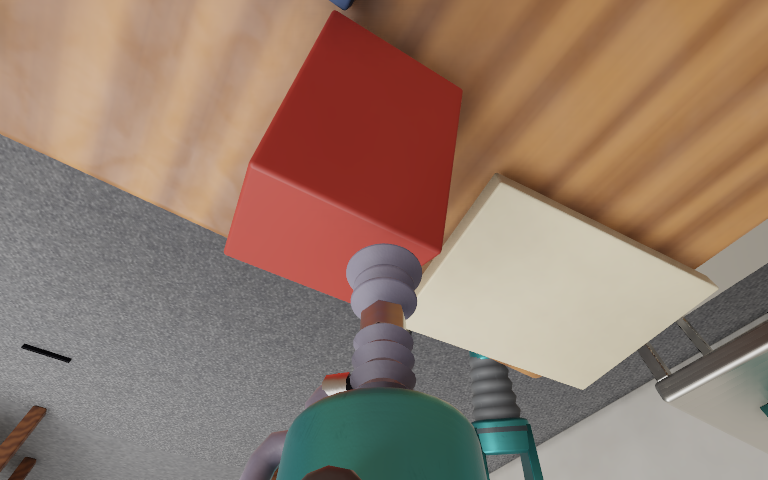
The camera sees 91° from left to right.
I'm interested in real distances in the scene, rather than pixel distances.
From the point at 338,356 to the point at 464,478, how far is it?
5.238ft

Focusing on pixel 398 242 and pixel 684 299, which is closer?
pixel 398 242

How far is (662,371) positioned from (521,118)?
668mm

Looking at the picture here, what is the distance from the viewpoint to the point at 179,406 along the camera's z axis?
1.80 metres

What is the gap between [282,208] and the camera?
0.15 meters

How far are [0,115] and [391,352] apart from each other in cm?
32.6

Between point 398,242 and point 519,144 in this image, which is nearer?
point 398,242

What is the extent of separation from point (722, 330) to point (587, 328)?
161.5 cm

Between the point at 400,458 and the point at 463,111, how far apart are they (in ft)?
0.76

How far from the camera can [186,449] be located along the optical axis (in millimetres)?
2041

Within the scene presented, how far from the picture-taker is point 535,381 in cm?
166.2

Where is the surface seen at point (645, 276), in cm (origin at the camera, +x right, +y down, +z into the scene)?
(21.1, 2.9, 30.5)

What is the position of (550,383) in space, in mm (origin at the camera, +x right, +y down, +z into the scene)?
(736, 634, 1669)

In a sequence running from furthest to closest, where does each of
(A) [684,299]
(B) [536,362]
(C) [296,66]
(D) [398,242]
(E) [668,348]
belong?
(E) [668,348], (B) [536,362], (A) [684,299], (C) [296,66], (D) [398,242]

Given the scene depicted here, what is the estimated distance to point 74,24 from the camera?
22.3 cm

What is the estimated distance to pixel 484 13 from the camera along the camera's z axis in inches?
8.56

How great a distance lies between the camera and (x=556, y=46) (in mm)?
227

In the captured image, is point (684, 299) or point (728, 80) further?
point (684, 299)

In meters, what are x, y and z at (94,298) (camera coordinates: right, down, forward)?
(-1.075, 0.217, 1.402)

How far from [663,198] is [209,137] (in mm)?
335

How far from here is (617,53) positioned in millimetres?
229

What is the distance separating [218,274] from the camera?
52.31 inches

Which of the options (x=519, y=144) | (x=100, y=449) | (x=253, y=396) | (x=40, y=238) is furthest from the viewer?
(x=100, y=449)
